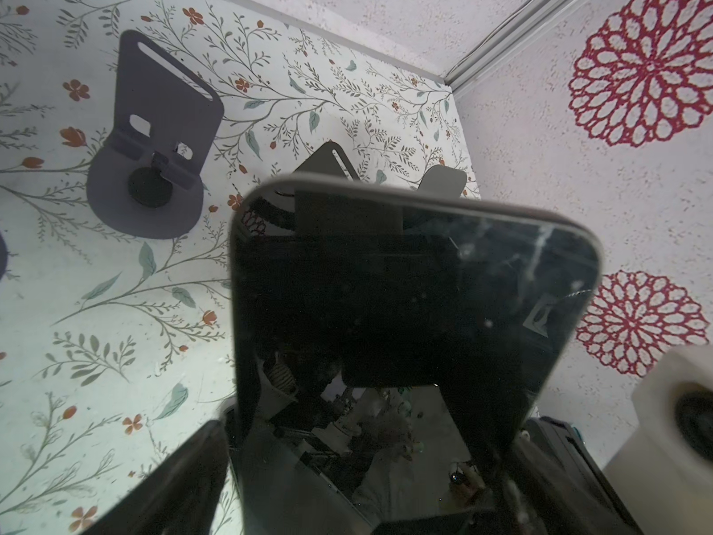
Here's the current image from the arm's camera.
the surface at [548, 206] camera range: 56.5 cm
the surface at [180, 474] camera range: 7.1 cm
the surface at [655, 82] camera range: 43.0 cm
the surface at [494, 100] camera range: 60.4 cm
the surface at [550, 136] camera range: 54.2 cm
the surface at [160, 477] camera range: 7.0 cm
